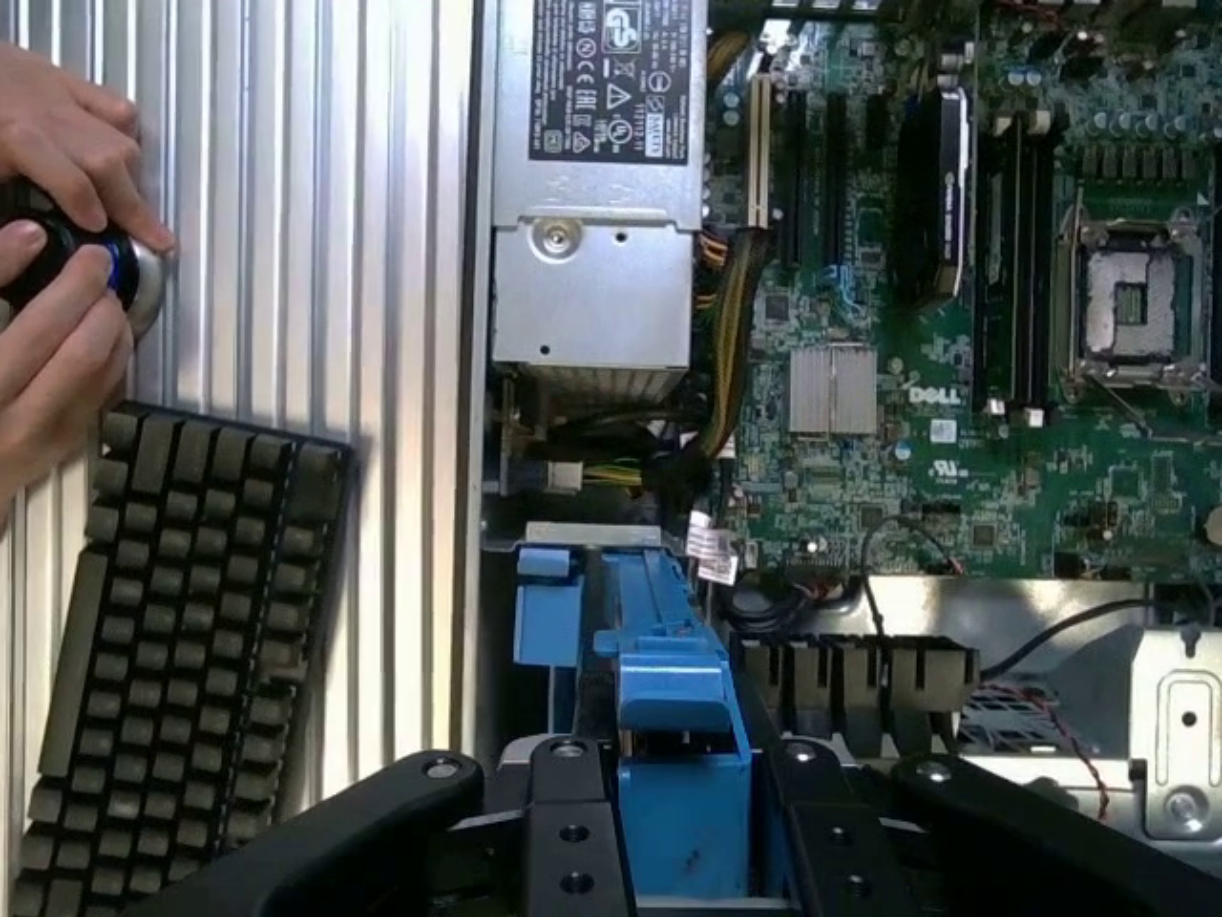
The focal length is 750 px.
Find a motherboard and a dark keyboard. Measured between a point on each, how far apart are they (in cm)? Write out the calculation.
Motherboard: at (986, 354), depth ≈ 37.6 cm
Dark keyboard: at (205, 562), depth ≈ 37.4 cm
Difference across the image ≈ 40.6 cm
Depth difference = 37.6 - 37.4 = 0.2 cm
Distance = √(difference across the image² + depth difference²) = √(40.6² + 0.2²) = 40.6 cm
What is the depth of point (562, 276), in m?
0.238
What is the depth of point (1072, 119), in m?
0.386
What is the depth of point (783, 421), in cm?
38.5
